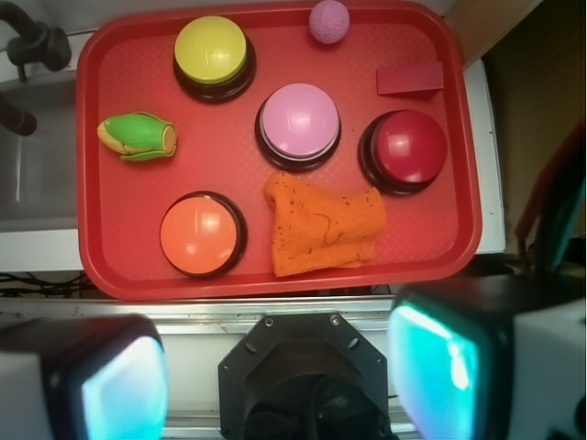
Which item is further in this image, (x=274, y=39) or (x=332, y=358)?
(x=274, y=39)

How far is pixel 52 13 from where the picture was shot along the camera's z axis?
0.292 meters

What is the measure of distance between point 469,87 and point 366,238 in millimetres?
212

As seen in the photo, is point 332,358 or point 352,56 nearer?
point 332,358

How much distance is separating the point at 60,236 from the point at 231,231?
18.8 centimetres

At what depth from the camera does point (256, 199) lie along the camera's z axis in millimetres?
306

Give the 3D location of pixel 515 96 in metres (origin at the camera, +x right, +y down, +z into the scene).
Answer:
(0.243, -0.131, 0.288)

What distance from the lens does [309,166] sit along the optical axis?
29.9 centimetres

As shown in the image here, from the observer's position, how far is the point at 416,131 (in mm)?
278

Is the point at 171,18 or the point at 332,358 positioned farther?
the point at 171,18

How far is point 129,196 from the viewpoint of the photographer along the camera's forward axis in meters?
0.306

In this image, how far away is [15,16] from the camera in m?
0.241

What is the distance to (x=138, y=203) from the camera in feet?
1.002

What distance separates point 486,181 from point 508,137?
0.169 feet

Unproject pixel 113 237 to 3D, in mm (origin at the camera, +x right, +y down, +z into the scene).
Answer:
(-169, 14, 304)

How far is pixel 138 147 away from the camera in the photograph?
10.73 inches

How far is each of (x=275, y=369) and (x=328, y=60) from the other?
30.5cm

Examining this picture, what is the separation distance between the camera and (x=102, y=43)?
308 mm

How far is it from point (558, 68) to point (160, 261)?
0.414 m

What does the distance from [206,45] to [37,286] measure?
0.303 metres

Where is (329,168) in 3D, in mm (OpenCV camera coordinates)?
(52, -57, 308)
